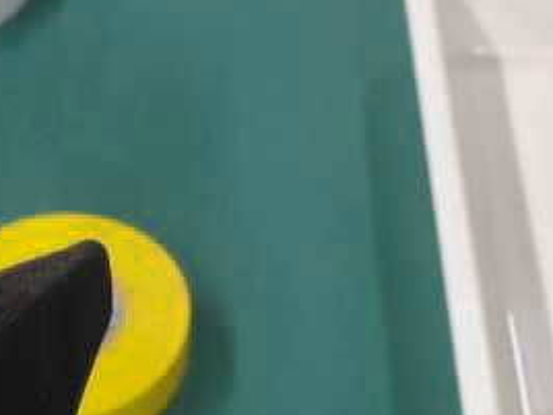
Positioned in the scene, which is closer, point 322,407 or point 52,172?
point 322,407

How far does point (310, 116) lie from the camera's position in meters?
0.474

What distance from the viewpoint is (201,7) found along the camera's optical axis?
506 millimetres

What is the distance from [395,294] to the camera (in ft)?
1.392

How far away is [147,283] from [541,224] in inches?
5.40

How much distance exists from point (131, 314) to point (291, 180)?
3.47 inches

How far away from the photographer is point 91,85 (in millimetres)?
476

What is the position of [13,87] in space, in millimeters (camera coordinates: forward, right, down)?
(473, -91, -41)

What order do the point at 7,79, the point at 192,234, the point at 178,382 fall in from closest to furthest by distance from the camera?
the point at 178,382 < the point at 192,234 < the point at 7,79

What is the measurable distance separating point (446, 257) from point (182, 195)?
10.2 cm

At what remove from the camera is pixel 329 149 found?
464 millimetres

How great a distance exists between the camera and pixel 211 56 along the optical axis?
0.490 metres

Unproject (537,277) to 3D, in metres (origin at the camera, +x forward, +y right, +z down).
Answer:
(0.432, 0.085, 0.023)

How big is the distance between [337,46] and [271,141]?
0.182 feet

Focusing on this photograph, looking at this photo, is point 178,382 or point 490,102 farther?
point 490,102

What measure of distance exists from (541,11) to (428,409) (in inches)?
6.68

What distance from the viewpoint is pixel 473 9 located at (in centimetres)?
48.5

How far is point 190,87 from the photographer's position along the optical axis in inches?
18.86

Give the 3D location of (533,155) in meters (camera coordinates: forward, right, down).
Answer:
(0.468, 0.090, -0.018)

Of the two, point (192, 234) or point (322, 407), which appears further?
point (192, 234)

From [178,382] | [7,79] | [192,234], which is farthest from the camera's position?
[7,79]

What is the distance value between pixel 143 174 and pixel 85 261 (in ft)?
0.989

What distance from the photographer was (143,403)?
0.377 m
